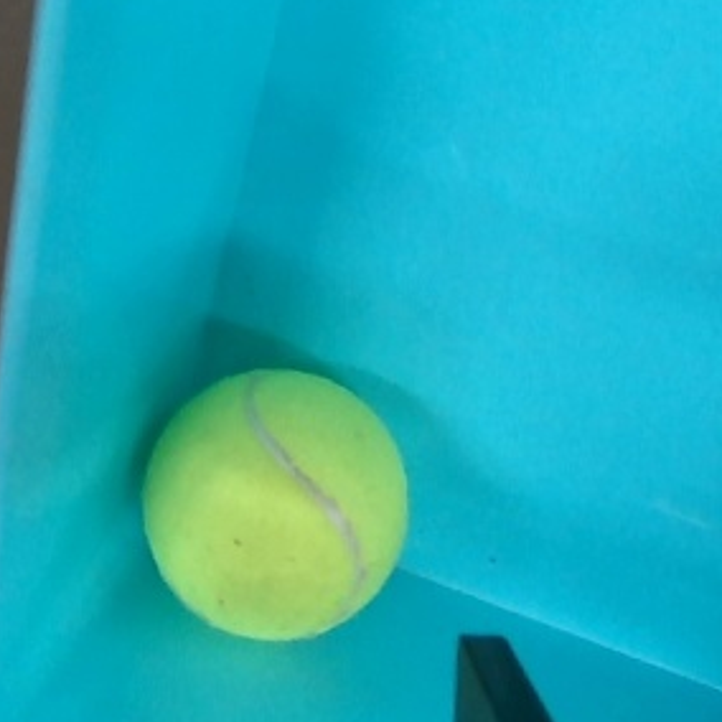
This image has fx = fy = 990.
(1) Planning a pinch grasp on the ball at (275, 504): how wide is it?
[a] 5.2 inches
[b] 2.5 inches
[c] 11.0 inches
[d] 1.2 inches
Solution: b
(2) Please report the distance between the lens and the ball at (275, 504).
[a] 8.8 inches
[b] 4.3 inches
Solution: a
